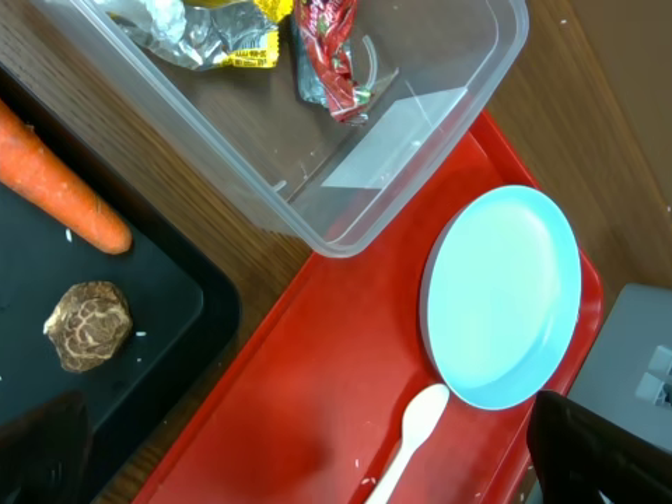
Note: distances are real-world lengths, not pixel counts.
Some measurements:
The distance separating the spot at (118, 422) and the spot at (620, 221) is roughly 0.511m.
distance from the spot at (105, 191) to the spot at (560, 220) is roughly 0.365m
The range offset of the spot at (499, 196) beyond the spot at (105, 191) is 0.153m.
